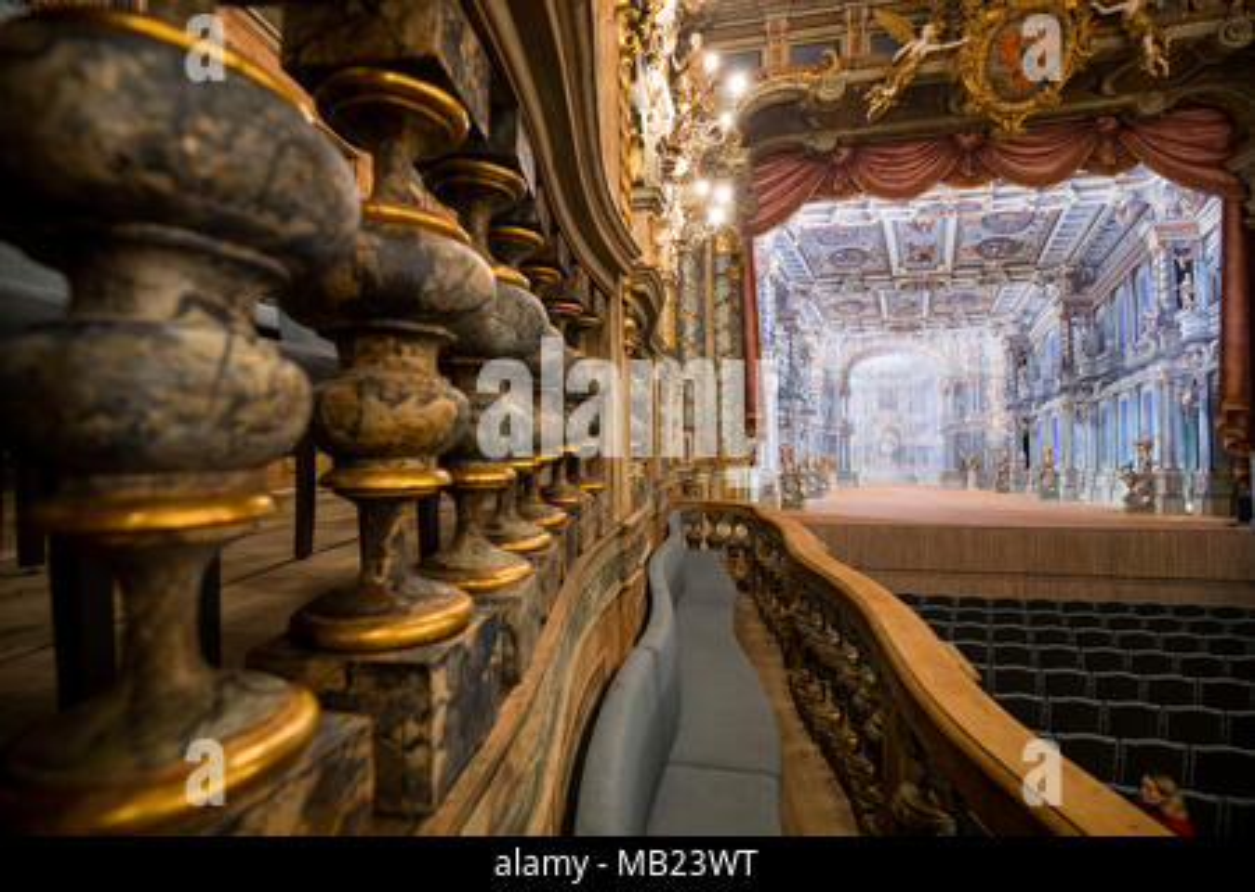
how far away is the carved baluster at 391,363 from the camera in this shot about 60.4 centimeters
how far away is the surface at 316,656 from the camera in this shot about 57.5 centimeters
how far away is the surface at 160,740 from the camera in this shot about 45.0 centimeters
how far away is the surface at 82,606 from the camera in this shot about 51.3 centimeters
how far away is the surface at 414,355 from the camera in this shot about 61.4 centimeters
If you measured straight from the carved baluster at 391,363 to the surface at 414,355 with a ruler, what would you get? about 2.3 centimeters
